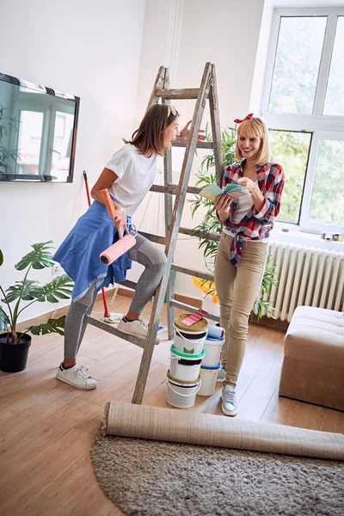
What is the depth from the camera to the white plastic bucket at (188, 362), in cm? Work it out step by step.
Edge pixels: (173, 344), (173, 379)
Real size across the view ≈ 18.1 cm
Apparent size = 379 − 344 = 35 px
Focal length ≈ 510 px
Distance from the camera = focal length × real size / apparent size = 510 × 18.1 / 35 = 263.7 cm
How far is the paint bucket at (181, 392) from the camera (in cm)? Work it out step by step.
Edge pixels: (168, 371), (169, 405)
Real size across the view ≈ 17.7 cm
Apparent size = √((169 − 168)² + (405 − 371)²) = 34 px
Distance from the camera = focal length × real size / apparent size = 510 × 17.7 / 34 = 265.5 cm
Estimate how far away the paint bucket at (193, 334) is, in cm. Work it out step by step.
Edge pixels: (187, 313), (187, 354)
Real size across the view ≈ 20.8 cm
Apparent size = 354 − 313 = 41 px
Distance from the camera = focal length × real size / apparent size = 510 × 20.8 / 41 = 258.7 cm
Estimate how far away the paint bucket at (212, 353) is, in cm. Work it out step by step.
Edge pixels: (214, 339), (210, 368)
Real size across the view ≈ 16.0 cm
Apparent size = √((214 − 210)² + (368 − 339)²) = 29 px
Distance from the camera = focal length × real size / apparent size = 510 × 16.0 / 29 = 281.4 cm
